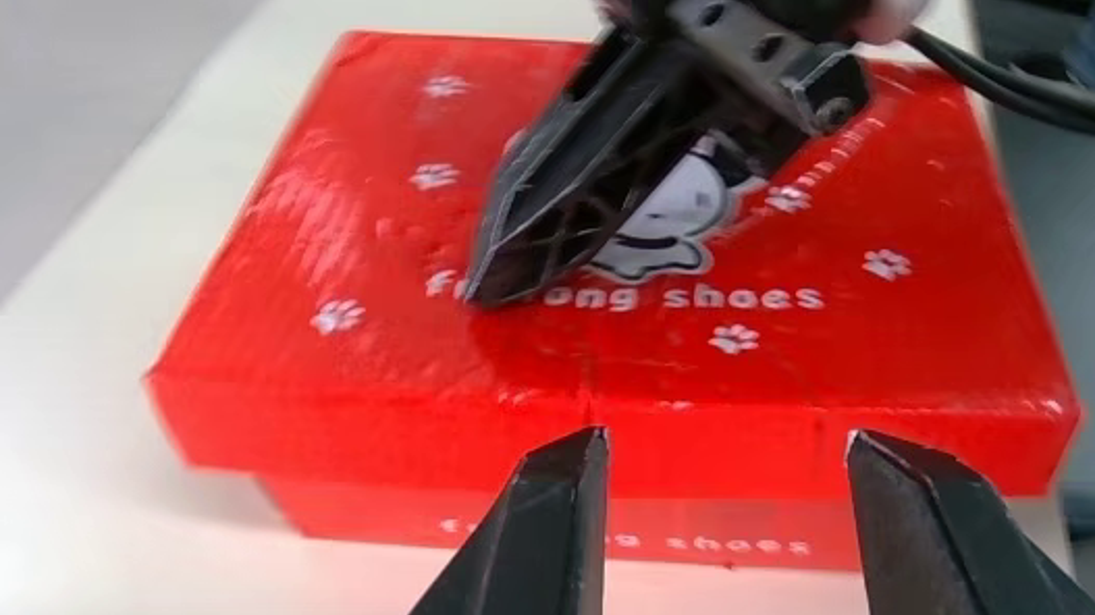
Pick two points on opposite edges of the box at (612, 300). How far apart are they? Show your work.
Real size ≈ 20.7 cm
Edges: (207, 275), (1050, 328)
Size in the image = √((1050 - 207)² + (328 - 275)²) = 845 px
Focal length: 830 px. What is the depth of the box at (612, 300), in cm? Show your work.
Distance from the camera = focal length × real size / size in the image = 830 × 20.7 / 845 = 20.3 cm
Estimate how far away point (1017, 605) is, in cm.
6.6
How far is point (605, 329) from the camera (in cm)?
19.4
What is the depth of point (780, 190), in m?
0.230
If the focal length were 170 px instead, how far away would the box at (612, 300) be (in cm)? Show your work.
Distance from the camera = focal length × real size / size in the image = 170 × 20.7 / 845 = 4.2 cm
